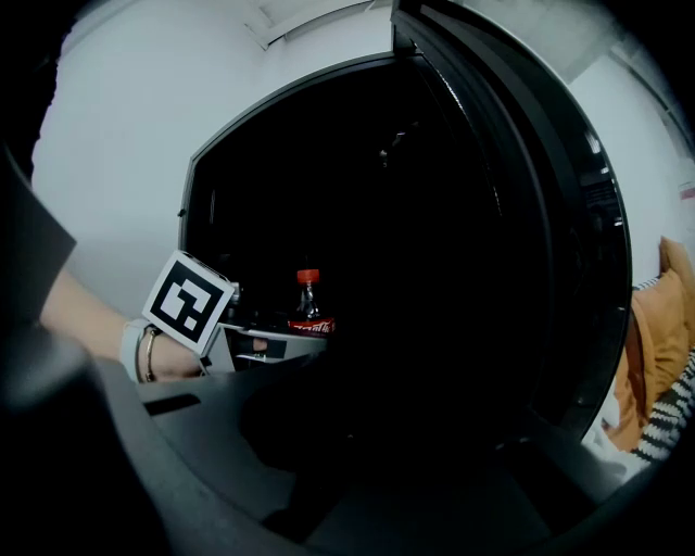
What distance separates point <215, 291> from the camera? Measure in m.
0.114 m
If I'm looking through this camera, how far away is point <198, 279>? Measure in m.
0.106 m
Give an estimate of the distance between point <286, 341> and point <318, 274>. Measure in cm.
9.0 cm
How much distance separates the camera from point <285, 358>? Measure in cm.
15.0 cm
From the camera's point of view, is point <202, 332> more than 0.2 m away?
no
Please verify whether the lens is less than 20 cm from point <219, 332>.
yes
